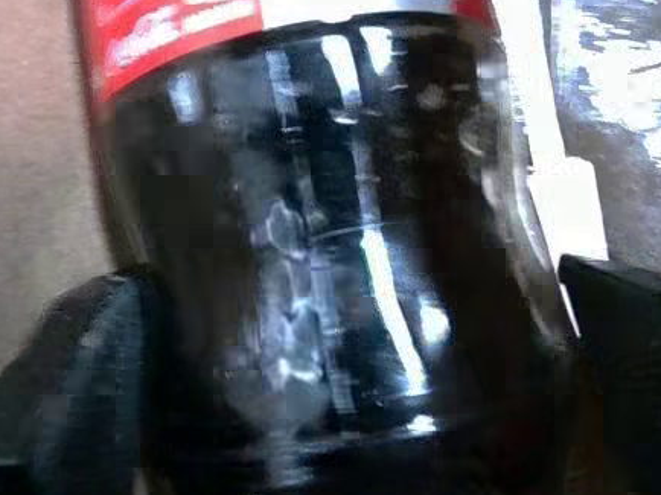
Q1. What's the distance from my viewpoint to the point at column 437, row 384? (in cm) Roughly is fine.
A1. 8cm

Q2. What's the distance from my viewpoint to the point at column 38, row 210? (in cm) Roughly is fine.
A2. 10cm

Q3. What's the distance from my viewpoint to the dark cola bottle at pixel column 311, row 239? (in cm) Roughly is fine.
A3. 8cm

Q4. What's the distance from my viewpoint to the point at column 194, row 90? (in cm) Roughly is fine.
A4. 8cm

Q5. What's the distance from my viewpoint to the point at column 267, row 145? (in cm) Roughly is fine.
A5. 8cm

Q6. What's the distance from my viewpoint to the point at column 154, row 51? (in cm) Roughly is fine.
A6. 8cm

